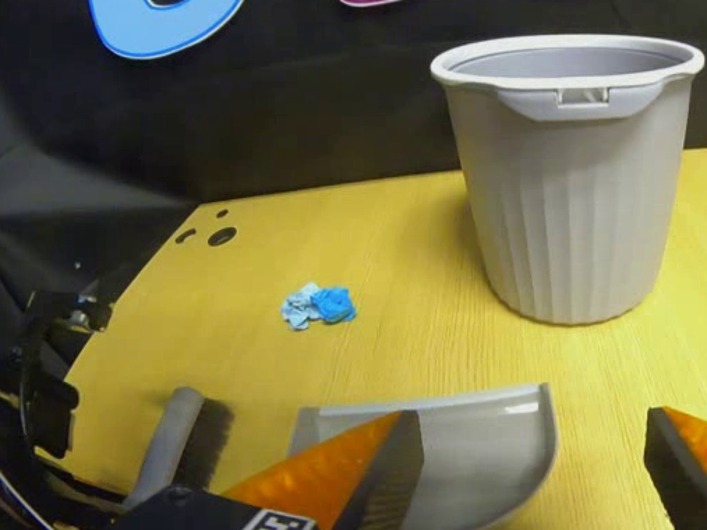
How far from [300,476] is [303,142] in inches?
22.40

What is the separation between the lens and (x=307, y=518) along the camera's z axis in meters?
0.09

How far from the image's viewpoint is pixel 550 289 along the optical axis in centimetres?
32.6

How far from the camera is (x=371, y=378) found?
38.0 centimetres

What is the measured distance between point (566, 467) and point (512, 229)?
0.657 ft

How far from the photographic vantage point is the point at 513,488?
24.9cm

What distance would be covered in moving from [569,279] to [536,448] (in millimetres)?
148

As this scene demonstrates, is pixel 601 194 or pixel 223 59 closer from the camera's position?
pixel 601 194

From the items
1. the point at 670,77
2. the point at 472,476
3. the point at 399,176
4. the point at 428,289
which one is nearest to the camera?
the point at 670,77

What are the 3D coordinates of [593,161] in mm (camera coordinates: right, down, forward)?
(143, -72, 234)

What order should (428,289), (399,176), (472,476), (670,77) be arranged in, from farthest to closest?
(399,176) → (428,289) → (472,476) → (670,77)

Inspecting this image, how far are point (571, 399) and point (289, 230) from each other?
18.00 inches

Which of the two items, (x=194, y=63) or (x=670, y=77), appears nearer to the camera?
(x=670, y=77)

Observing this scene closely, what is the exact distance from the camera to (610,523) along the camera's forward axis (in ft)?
0.65

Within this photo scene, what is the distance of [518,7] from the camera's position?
0.39 meters

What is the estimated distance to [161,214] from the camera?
77.7 centimetres

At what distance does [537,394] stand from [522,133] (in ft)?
0.70

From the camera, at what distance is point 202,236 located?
0.71 metres

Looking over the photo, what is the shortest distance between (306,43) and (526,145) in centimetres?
37.0

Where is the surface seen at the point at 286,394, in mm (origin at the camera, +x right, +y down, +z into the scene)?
(-69, 132, 395)

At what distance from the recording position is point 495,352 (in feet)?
1.17

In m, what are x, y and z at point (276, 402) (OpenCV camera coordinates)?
(-0.079, 0.139, 0.390)

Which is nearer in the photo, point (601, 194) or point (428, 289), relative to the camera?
point (601, 194)
